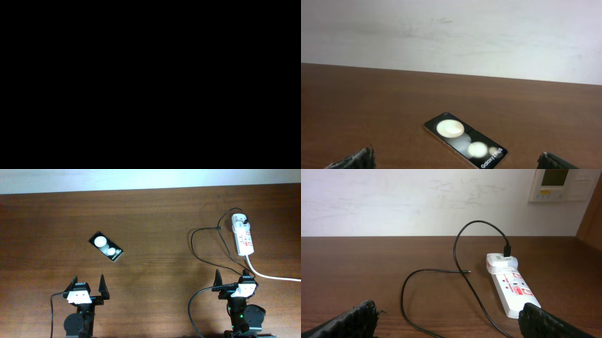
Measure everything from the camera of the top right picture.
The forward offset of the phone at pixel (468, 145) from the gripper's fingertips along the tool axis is 18.6 cm.
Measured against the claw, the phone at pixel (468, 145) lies right.
